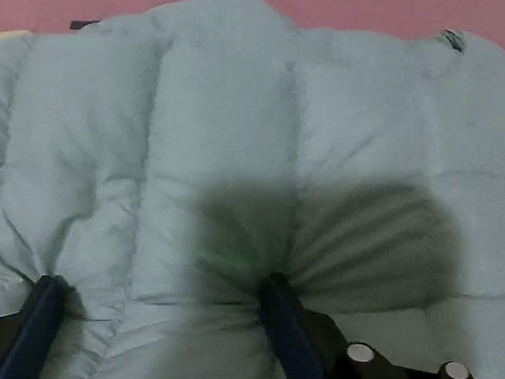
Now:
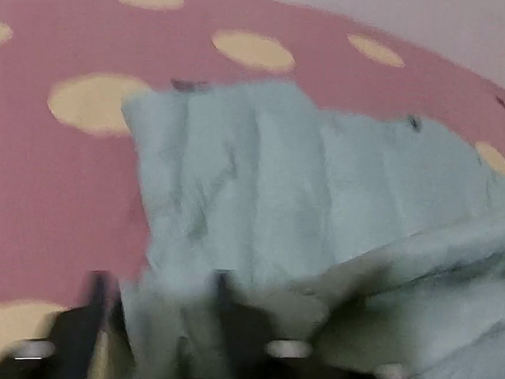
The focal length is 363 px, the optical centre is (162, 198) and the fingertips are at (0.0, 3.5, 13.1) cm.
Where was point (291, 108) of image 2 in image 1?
[241, 34]
